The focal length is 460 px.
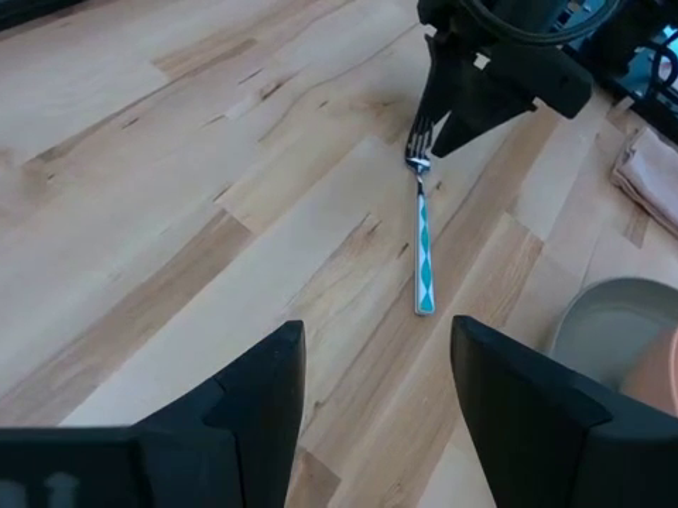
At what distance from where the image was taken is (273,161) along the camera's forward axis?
1.105 ft

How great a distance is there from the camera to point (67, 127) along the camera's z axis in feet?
0.96

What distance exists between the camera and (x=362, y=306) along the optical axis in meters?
0.30

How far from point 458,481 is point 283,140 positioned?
262mm

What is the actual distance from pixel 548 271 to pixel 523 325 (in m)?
0.07

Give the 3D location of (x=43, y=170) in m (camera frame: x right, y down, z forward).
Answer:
(-0.179, -0.051, 0.273)

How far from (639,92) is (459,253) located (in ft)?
1.24

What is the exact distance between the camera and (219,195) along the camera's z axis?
0.31 metres

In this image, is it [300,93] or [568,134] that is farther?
[568,134]

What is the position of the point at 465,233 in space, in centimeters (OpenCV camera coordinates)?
(10.1, -1.6, 36.9)

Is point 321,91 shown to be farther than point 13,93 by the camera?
Yes

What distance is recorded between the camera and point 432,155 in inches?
15.71

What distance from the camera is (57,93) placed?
0.987 feet

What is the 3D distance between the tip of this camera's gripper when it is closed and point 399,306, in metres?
0.21

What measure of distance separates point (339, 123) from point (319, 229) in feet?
0.35

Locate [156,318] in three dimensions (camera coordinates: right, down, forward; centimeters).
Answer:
(-10.3, 3.6, 25.6)

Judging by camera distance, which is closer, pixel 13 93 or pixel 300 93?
pixel 13 93

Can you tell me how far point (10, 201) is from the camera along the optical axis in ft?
0.85

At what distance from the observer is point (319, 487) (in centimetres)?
24.3

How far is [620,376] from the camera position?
34.7 centimetres

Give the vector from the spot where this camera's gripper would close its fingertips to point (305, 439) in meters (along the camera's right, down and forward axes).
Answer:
(-0.027, 0.083, 0.143)

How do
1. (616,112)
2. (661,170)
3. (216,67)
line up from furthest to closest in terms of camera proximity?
(616,112)
(661,170)
(216,67)

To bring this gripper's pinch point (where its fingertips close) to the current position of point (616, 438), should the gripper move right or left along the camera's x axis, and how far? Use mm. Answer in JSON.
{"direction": "right", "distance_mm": 24}

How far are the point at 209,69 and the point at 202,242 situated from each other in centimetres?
15.5

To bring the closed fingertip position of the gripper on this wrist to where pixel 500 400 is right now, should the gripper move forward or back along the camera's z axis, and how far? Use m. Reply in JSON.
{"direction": "back", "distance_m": 0.029}

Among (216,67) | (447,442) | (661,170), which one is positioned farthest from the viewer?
(661,170)

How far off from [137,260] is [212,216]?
0.06m
